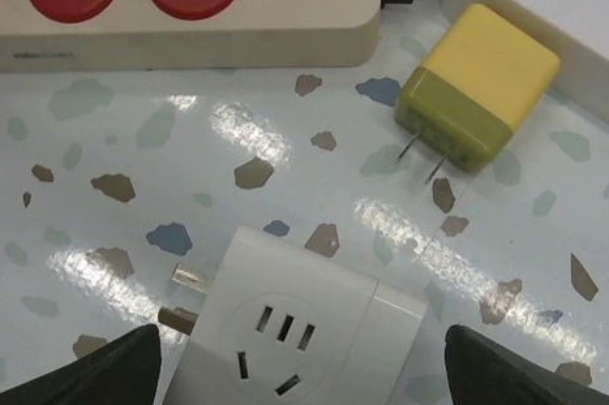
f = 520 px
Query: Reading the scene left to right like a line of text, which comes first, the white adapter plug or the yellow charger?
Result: The white adapter plug
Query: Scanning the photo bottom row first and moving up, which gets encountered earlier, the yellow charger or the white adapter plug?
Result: The white adapter plug
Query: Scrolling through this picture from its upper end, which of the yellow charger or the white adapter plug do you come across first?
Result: The yellow charger
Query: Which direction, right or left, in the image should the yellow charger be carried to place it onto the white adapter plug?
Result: Left
